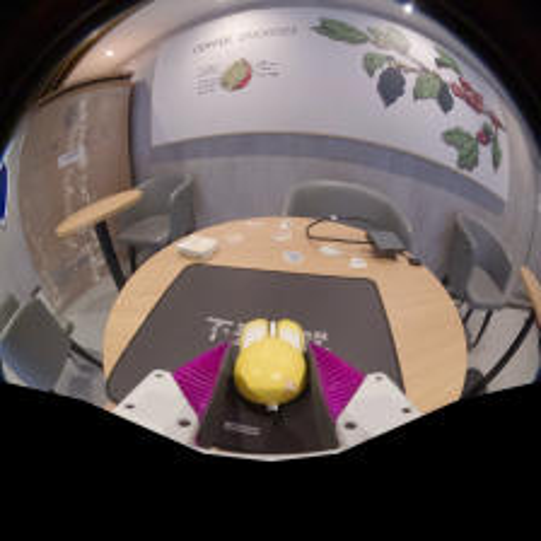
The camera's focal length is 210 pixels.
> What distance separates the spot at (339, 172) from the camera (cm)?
I'd estimate 119.1 cm.
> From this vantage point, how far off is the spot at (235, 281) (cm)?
The camera is 29.9 cm from the spot at (235, 281).
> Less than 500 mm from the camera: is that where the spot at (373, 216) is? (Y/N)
N.
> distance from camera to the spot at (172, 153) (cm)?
Roughly 137.5 cm from the viewpoint.
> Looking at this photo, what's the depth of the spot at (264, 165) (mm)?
Depth: 1294 mm.
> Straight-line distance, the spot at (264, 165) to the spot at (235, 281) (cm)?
I get 122.4 cm.
